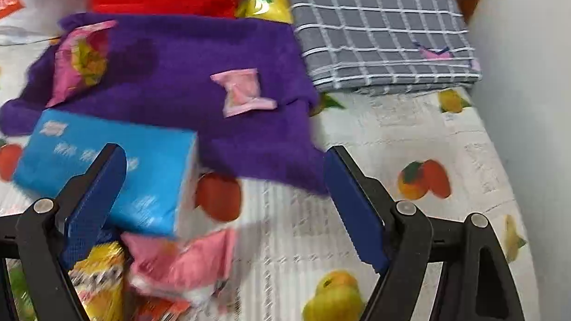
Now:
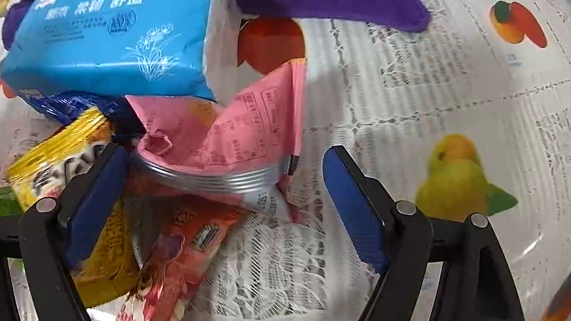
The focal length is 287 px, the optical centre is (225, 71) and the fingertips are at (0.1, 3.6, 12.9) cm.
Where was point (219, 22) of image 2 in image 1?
[185, 193]
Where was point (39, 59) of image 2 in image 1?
[50, 185]
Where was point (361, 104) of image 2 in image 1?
[275, 247]
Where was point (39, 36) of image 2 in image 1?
[50, 165]
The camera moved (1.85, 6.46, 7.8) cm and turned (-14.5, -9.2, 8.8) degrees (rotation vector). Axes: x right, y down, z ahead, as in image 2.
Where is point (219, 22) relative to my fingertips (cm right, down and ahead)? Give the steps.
In image 1: (185, 193)
Lens distortion: too large to triangulate
Estimated depth ~ 14.9 cm
Right of the camera = (x - centre x) * depth / focal length = (219 - 225) * 14.9 / 287 = -0.3 cm
Down from the camera = (y - centre y) * depth / focal length = (22 - 71) * 14.9 / 287 = -2.5 cm
From the fingertips = (right, down, depth) - fingertips = (-0.3, -2.5, 14.9) - (0.1, 3.6, 12.9) = (-0.4, -6.1, 2.0) cm
Is that point where the fingertips would close? no
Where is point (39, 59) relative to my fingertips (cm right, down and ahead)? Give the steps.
In image 1: (50, 185)
Lens distortion: noticeable, but triangulation still works here
Without the rotation = (50, 185) rotated by (14.5, 9.2, -8.8) degrees = (129, 120)
Parallax in x = 129 - 39 = 90 px
Pixels from centre = 129 - 225 = -96 px
Depth = (focal length * move right - pixels from centre * move ahead) / parallax = (287 * 1.85 - (-96) * 7.8) / 90 = (530.95 - (-748.8)) / 90 = 1279.75 / 90 = 14.2 cm
Right of the camera ~ -10.9 cm
Down from the camera ~ -0.7 cm
From the fingertips = (right, down, depth) - fingertips = (-10.9, -0.7, 14.2) - (0.1, 3.6, 12.9) = (-11.0, -4.3, 1.3) cm
Is that point where the fingertips would close? no
